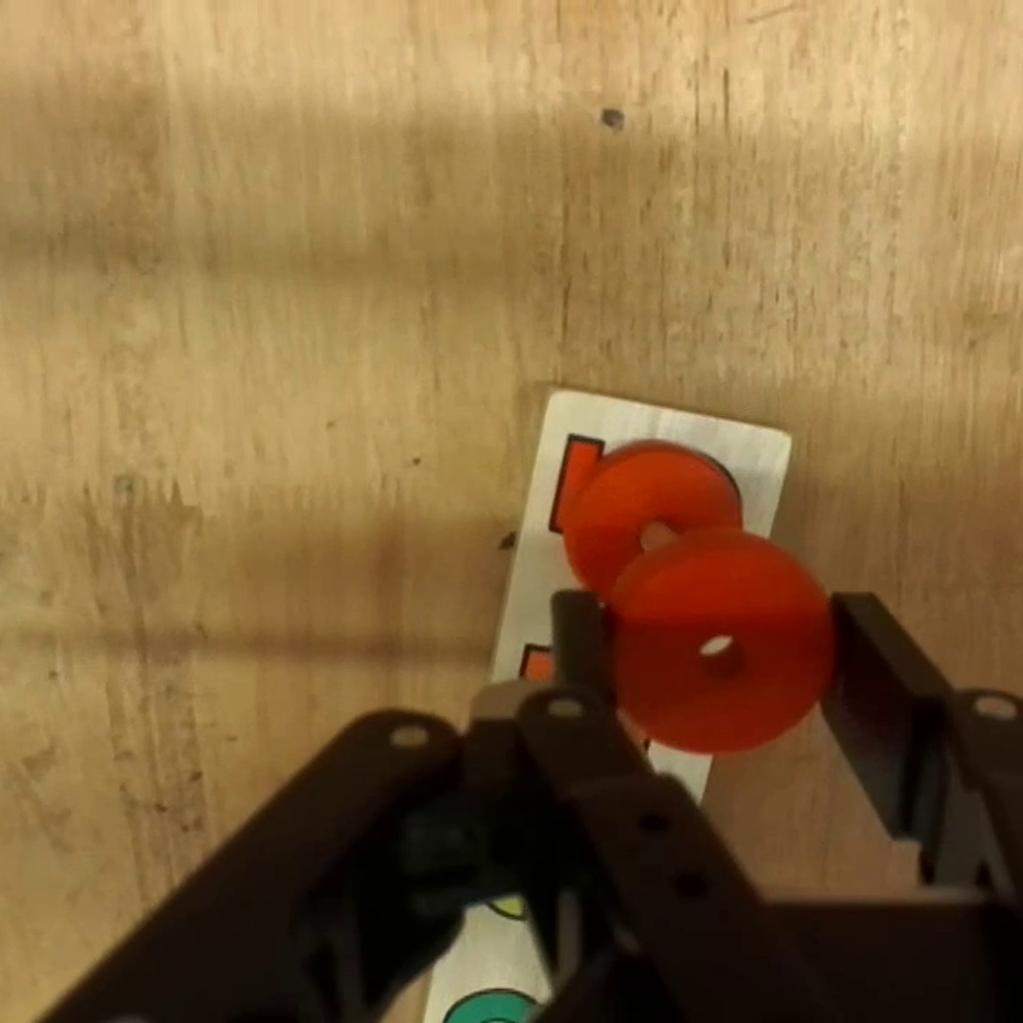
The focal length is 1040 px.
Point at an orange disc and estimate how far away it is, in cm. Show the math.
Position in the image: (725, 644)
Edges: (712, 530), (732, 751)
Size in pixels = sqrt((732 - 712)**2 + (751 - 530)**2) = 222 px
Actual size ~ 3.4 cm
Depth = focal length * actual size / size in pixels = 1040 * 3.4 / 222 = 15.9 cm
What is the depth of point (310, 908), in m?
0.092
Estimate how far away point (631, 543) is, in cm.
20.4
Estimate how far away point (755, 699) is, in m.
0.161
